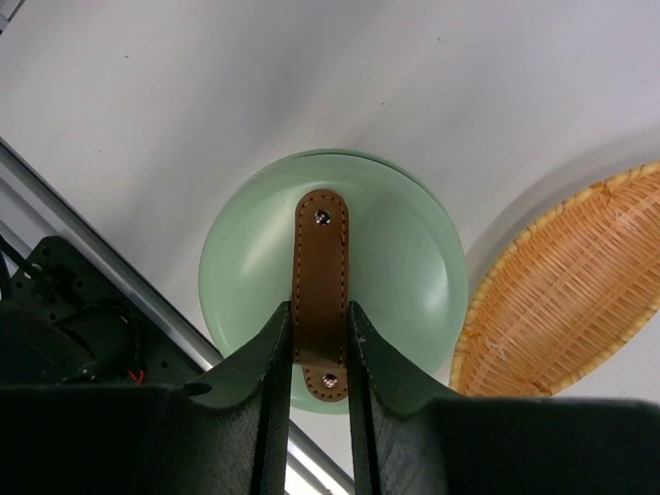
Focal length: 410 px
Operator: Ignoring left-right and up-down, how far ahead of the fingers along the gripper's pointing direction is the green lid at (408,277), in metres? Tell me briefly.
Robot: 0.009 meters ahead.
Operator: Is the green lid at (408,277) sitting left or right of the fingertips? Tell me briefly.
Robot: Hmm, right.
